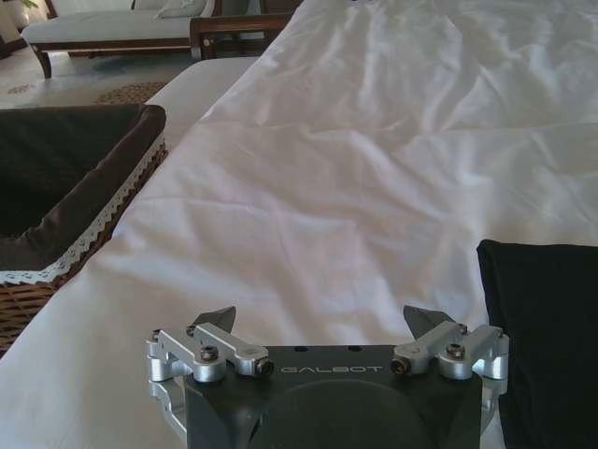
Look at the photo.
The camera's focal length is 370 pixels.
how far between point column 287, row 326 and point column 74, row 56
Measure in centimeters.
410.7 centimetres.
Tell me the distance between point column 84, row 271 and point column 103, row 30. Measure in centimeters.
311.9 centimetres.
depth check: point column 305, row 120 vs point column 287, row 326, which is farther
Point column 305, row 120.
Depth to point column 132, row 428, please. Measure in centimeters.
19.2 centimetres.
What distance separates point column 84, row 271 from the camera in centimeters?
30.0 centimetres.
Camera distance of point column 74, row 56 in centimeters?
338.5 centimetres.
